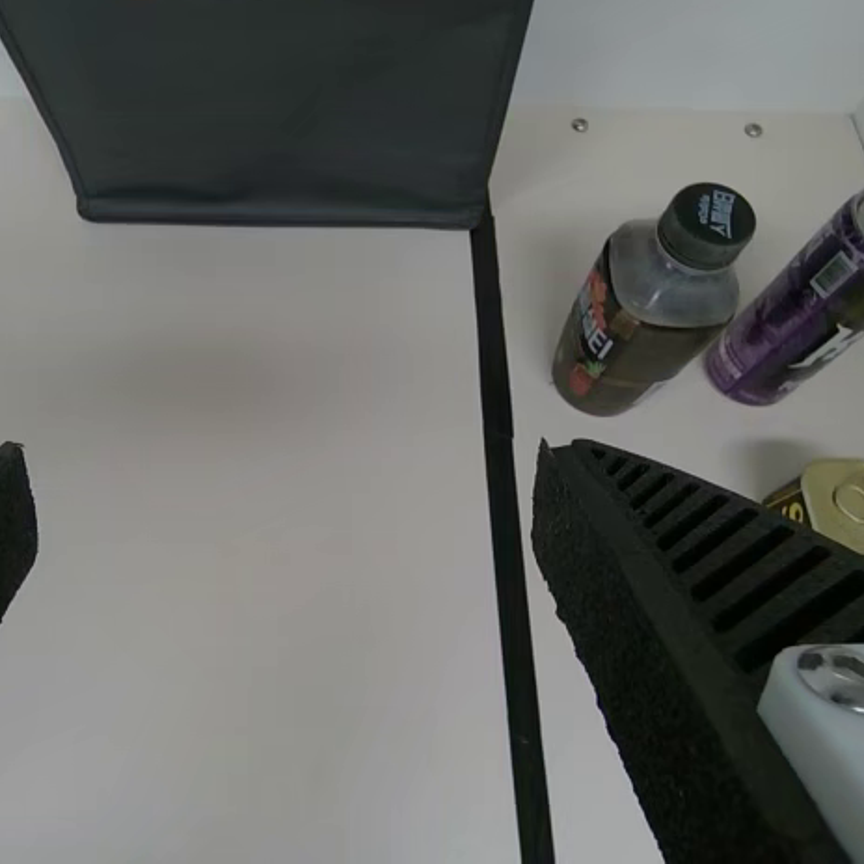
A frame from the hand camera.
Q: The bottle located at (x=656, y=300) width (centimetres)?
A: 7.6 centimetres
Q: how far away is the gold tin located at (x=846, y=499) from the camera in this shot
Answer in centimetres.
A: 40.4 centimetres
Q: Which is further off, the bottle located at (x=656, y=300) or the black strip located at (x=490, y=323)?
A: The black strip
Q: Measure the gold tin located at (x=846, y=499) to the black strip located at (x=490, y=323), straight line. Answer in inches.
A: 9.3 inches
